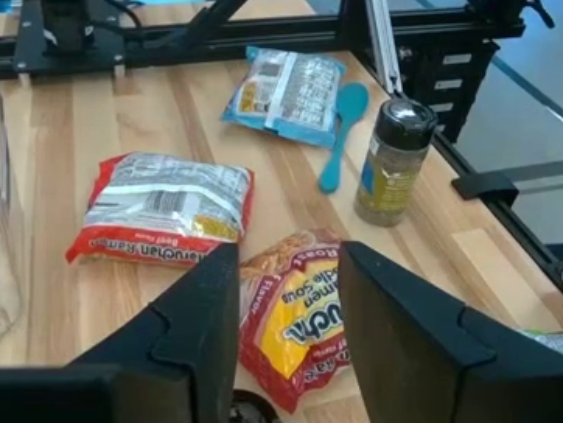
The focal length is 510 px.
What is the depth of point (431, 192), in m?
0.48
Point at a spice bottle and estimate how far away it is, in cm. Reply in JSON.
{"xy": [408, 120], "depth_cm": 37.9}
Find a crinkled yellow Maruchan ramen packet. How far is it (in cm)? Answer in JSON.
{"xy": [294, 346], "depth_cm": 29.7}
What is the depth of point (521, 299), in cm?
38.8
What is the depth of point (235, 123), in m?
0.54
